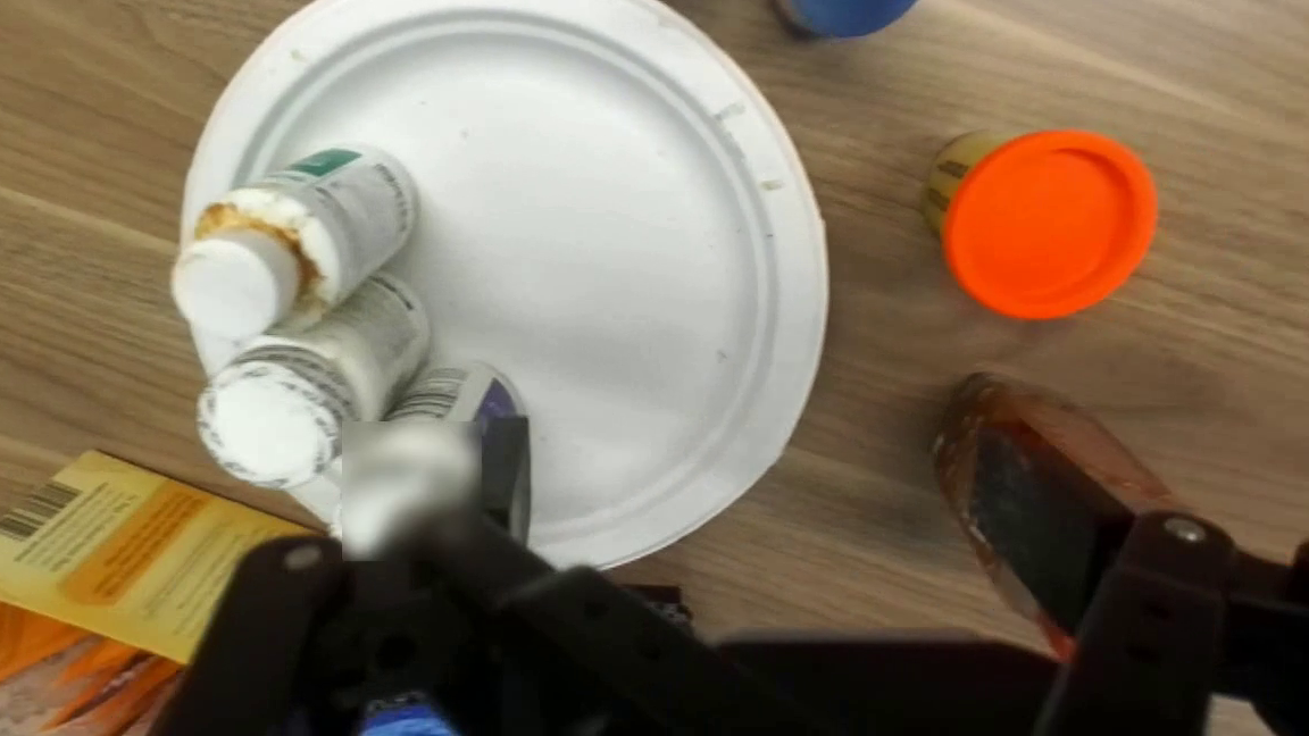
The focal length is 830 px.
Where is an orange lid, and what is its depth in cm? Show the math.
Location: (1048, 224)
Edge pixels: (1038, 131), (1043, 319)
Span in pixels = √((1043 - 1038)² + (319 - 131)²) = 188 px
Actual span ≈ 4.9 cm
Depth = focal length · actual span / span in pixels = 830 · 4.9 / 188 = 21.6 cm
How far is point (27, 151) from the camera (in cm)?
29.5
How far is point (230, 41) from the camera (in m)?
0.28
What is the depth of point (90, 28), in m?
0.28
